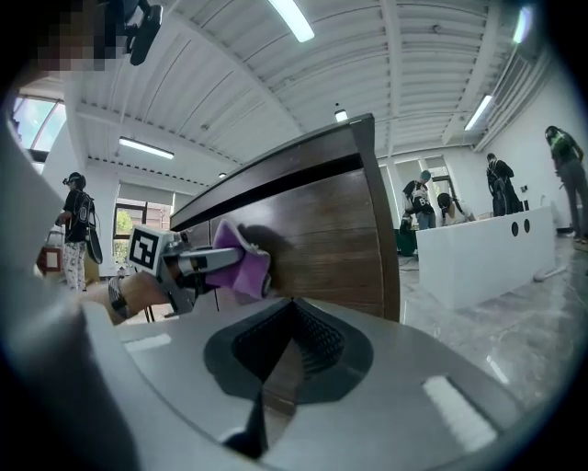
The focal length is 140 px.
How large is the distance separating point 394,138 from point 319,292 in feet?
13.422

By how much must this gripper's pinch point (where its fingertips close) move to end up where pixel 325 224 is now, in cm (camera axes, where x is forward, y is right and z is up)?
(8.2, 5.1, 6.0)

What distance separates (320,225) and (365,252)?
7.0 centimetres

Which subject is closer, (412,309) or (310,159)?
(310,159)

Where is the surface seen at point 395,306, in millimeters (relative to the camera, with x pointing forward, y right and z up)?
(138, 127, -96)

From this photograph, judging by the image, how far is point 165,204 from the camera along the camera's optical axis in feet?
11.126

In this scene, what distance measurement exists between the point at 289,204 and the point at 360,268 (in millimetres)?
138

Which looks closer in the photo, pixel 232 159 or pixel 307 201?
pixel 307 201

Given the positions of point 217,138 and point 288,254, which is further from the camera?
point 217,138

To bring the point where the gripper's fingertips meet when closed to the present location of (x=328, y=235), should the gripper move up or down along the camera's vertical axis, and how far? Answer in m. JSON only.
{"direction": "up", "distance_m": 0.047}

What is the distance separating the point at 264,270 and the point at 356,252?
13.9 centimetres

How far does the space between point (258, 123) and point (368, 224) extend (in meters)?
3.074

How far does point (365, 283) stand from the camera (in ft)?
0.520

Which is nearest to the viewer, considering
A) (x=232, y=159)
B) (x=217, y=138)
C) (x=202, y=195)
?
(x=202, y=195)

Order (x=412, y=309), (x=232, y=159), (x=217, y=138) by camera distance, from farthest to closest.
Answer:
1. (x=232, y=159)
2. (x=217, y=138)
3. (x=412, y=309)

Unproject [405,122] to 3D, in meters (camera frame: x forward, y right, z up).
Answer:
(2.153, 2.548, 2.451)

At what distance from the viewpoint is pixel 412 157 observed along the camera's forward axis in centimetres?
301.6

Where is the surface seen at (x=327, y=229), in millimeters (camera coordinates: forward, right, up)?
(187, 46, 1)

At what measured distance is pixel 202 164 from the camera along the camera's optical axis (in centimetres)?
321.2

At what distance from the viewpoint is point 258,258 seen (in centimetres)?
21.5

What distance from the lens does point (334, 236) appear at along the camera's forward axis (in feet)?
0.595

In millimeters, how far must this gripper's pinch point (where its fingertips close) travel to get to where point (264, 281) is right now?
116

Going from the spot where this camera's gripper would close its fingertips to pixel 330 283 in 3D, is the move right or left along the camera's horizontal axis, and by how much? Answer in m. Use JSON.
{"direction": "right", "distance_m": 0.057}

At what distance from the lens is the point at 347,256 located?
0.172 m

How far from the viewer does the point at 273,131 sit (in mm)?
2543

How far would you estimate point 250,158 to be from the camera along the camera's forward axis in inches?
133.65

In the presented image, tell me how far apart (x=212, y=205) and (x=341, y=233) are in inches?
12.40
